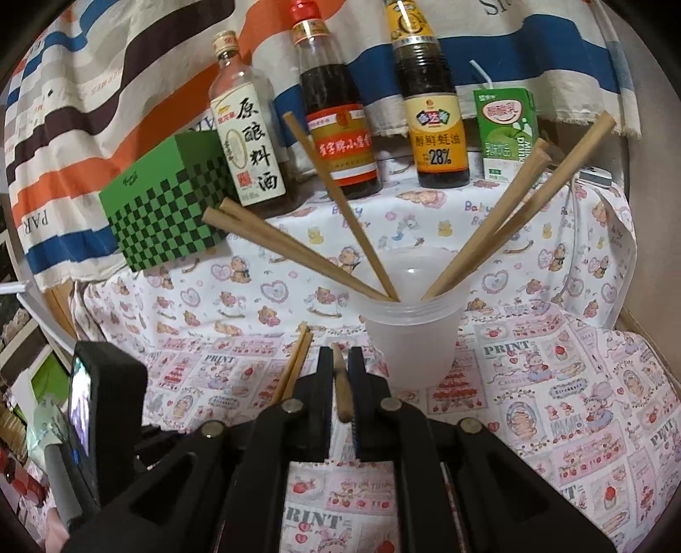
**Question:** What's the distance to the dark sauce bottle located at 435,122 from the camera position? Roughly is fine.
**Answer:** Depth: 20 centimetres.

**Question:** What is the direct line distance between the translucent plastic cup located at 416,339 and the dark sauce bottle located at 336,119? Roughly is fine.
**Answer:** That's roughly 22 centimetres.

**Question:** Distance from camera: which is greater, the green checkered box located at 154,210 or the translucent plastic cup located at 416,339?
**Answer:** The green checkered box sits farther back.

